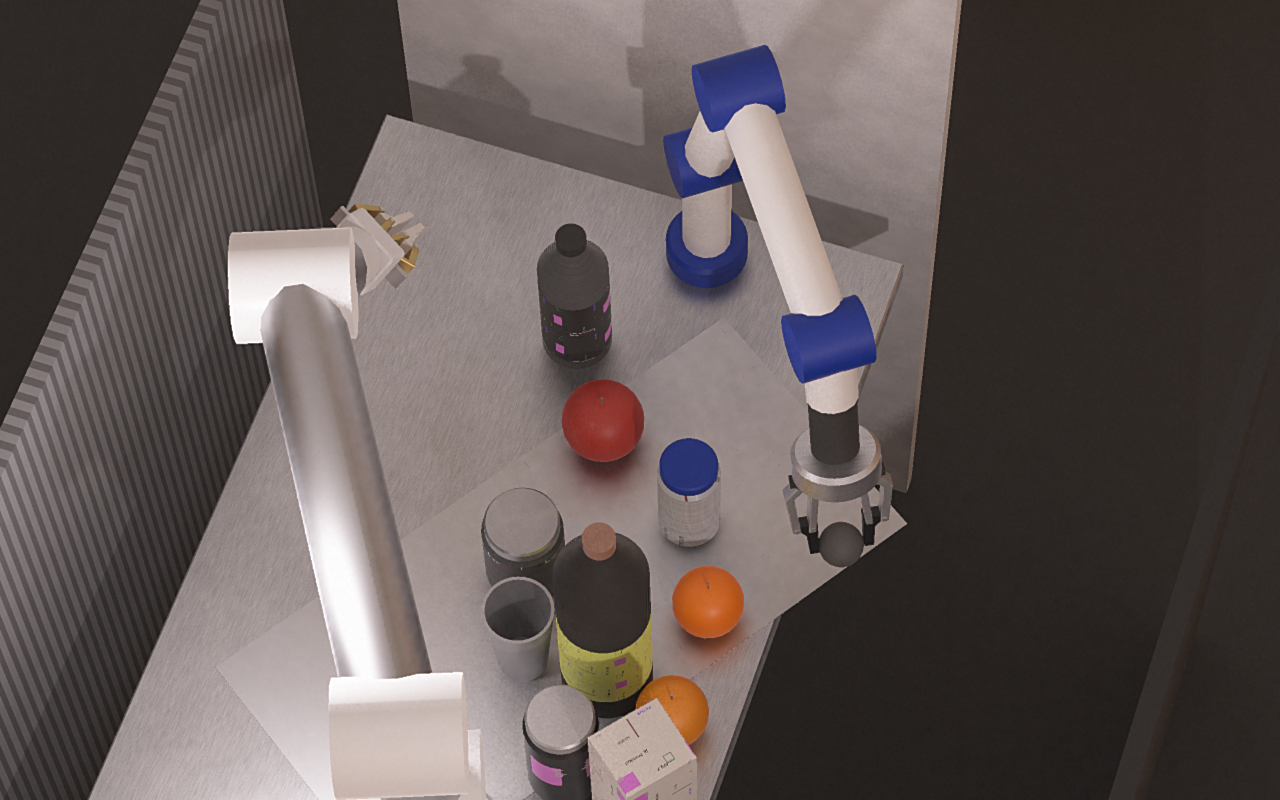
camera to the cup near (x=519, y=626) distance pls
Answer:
I'd estimate 3.70 m.
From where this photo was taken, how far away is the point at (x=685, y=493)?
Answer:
Somewhere near 3.65 m.
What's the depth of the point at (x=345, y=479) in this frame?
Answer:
The camera is 3.29 m from the point at (x=345, y=479).
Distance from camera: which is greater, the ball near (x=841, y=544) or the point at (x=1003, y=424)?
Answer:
The point at (x=1003, y=424) is the farther one.
